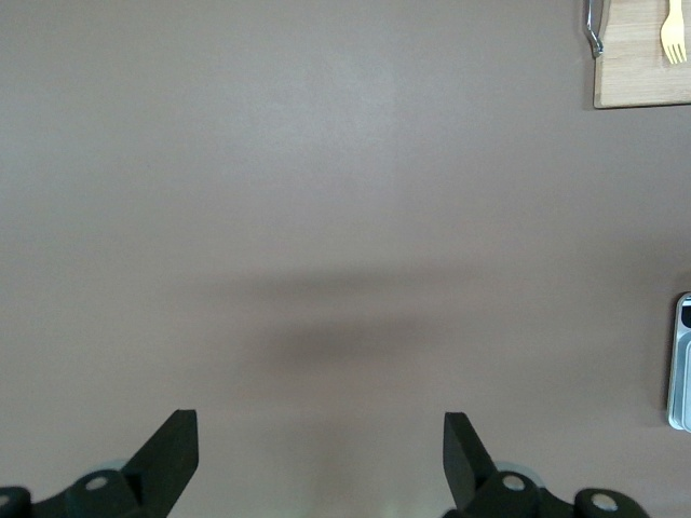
measured distance the surface at x=42, y=348 to the surface at x=32, y=142 (m): 0.280
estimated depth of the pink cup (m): No pink cup in this image
